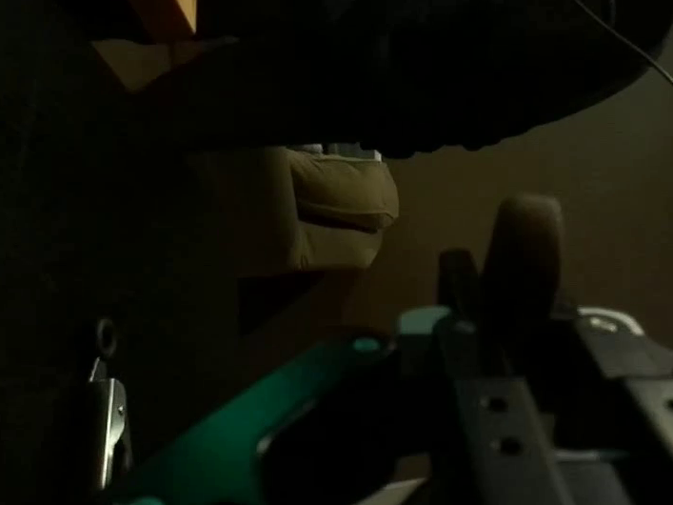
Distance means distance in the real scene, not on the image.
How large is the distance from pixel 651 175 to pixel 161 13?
1.825 m

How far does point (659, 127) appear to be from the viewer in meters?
1.980

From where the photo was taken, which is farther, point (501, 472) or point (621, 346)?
point (621, 346)

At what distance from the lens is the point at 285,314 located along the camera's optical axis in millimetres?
2218

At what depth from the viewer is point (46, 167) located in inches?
14.61

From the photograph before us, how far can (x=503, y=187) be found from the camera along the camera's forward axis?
210.4 cm

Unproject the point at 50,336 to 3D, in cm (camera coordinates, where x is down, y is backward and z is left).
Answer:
(4.1, -34.7, 13.8)

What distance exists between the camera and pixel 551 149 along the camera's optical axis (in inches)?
81.77

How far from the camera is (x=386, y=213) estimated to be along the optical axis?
1.755 m

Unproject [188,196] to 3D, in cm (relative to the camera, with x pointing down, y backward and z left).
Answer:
(-4.5, -56.3, 11.8)

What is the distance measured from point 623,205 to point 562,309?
2.019 meters

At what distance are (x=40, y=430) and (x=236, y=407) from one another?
0.256 metres

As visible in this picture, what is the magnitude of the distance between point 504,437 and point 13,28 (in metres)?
0.361

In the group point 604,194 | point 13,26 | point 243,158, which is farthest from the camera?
point 604,194

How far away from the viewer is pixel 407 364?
4.91 inches

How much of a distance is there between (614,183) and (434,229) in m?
0.541

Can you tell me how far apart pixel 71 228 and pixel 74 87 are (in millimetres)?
92

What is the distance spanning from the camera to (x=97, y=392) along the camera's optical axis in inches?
14.29

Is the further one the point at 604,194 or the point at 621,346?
the point at 604,194

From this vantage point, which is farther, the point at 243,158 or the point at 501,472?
the point at 243,158

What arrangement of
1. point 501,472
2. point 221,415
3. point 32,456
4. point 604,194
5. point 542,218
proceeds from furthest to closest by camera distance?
point 604,194
point 32,456
point 542,218
point 221,415
point 501,472

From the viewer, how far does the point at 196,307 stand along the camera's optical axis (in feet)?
1.751

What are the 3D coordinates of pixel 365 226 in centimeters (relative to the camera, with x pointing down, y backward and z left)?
(-6.6, -174.1, -7.2)
